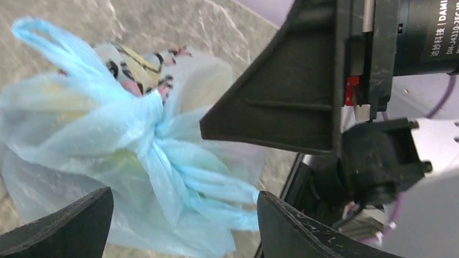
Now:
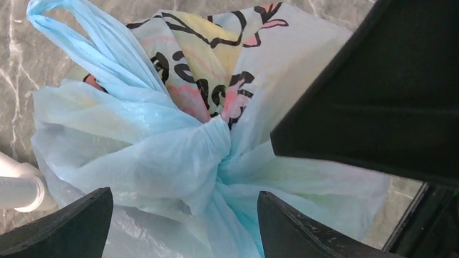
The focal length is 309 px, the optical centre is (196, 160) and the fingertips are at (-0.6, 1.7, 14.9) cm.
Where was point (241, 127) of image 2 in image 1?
[168, 103]
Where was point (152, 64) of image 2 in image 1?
[107, 67]
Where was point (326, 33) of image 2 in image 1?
[215, 62]
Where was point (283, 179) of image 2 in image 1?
[199, 141]
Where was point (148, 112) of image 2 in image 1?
[107, 89]
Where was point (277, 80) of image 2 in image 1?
[188, 79]
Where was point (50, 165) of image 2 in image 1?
[13, 147]
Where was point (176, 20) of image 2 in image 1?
[120, 47]
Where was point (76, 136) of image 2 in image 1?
[40, 120]
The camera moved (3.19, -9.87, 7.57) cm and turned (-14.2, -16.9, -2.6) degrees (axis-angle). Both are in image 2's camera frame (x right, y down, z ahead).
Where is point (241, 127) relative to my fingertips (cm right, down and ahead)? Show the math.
In image 1: (168, 103)
Lens distortion: small
Corrected for the turn = (168, 103) rotated by (14.2, 16.9, 2.6) degrees = (267, 16)
Shift in y = 16 − 127 = -111 px
Pixels from centre = 16 − 160 = -144 px
Depth = (focal length × move down − pixels from centre × move ahead) / shift = (309 × (-9.87) − (-144) × 7.57) / (-111) = (-3049.83 − (-1090.08)) / (-111) = -1959.75 / (-111) = 17.7 cm
Right of the camera = (x − centre x) × depth / focal length = (241 − 196) × 17.7 / 309 = 2.6 cm
Down from the camera = (y − centre y) × depth / focal length = (127 − 160) × 17.7 / 309 = -1.9 cm
From the fingertips = (right, down, depth) − fingertips = (2.6, -1.9, 17.7) − (-0.6, 1.7, 14.9) = (3.2, -3.6, 2.8) cm
Between the fingers? no
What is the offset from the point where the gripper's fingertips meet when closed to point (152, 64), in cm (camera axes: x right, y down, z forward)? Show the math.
In image 1: (107, 67)
Lens distortion: small
Corrected for the turn = (107, 67) rotated by (14.2, 16.9, 2.6) degrees = (203, -22)
Shift in y = -22 − 64 = -86 px
Pixels from centre = -22 − 160 = -182 px
Depth = (focal length × move down − pixels from centre × move ahead) / shift = (309 × (-9.87) − (-182) × 7.57) / (-86) = (-3049.83 − (-1377.74)) / (-86) = -1672.09 / (-86) = 19.4 cm
Right of the camera = (x − centre x) × depth / focal length = (152 − 196) × 19.4 / 309 = -2.8 cm
Down from the camera = (y − centre y) × depth / focal length = (64 − 160) × 19.4 / 309 = -6.0 cm
From the fingertips = (right, down, depth) − fingertips = (-2.8, -6.0, 19.4) − (-0.6, 1.7, 14.9) = (-2.2, -7.7, 4.5) cm
Between the fingers? no
